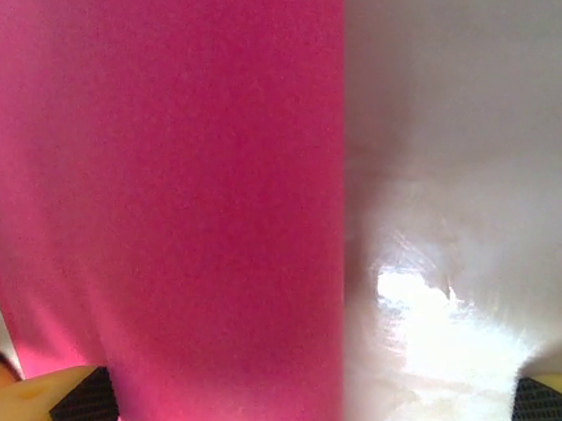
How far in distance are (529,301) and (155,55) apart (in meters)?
0.069

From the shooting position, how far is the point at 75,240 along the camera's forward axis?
0.099m

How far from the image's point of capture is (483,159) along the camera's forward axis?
0.240 ft

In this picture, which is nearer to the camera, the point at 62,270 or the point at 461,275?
the point at 461,275

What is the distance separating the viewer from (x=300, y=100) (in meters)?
0.074

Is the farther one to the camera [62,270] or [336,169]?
[62,270]

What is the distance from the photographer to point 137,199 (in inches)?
3.49

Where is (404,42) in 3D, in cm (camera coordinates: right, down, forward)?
(1.7, -2.3, 7.0)

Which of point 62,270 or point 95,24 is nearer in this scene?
point 95,24

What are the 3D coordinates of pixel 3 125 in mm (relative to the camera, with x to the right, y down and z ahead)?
(-50, -15, 97)

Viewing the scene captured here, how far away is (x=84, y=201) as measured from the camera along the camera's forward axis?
0.094 meters

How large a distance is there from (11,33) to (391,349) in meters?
0.084

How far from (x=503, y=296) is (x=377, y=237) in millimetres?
22

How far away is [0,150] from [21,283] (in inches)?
1.23

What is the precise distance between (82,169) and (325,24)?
0.161 ft

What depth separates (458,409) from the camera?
94 millimetres

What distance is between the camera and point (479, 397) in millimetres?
92

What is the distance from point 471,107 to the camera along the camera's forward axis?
0.071m

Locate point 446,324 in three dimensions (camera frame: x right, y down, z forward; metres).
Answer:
(0.028, 0.019, 0.087)

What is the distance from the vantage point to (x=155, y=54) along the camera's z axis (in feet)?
0.252

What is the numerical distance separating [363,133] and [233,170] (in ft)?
0.068
